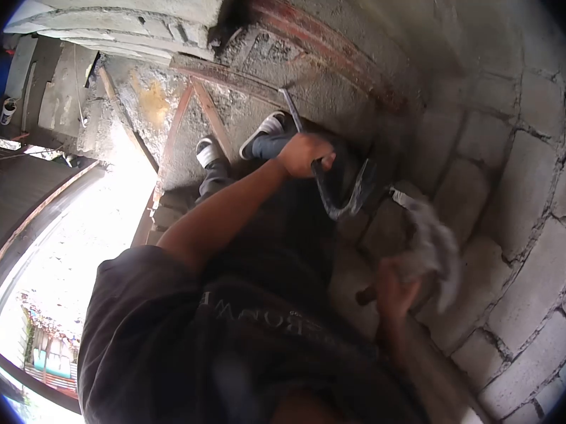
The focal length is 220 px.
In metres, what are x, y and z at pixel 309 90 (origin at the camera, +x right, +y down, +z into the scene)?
(0.105, -0.478, 0.757)

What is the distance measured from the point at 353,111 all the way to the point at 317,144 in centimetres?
63.5

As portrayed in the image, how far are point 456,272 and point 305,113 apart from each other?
0.786 m

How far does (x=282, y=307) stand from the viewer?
245 millimetres

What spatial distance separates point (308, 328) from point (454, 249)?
0.600 feet

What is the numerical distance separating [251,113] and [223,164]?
31.1cm

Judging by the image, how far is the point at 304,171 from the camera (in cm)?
38.9

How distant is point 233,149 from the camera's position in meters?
0.988

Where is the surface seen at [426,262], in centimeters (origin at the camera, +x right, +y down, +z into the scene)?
(15.9, 5.6, 19.8)

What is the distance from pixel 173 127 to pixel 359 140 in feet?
3.127

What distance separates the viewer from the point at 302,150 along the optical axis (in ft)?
1.272

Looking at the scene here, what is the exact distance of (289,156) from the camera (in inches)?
16.17

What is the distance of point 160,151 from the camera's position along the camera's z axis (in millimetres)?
1238

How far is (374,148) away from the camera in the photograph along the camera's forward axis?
2.951ft

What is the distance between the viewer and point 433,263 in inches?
7.30

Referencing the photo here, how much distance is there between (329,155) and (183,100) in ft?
3.136

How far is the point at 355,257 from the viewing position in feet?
3.151

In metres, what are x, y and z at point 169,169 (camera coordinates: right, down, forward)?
(-0.655, -0.247, 1.120)
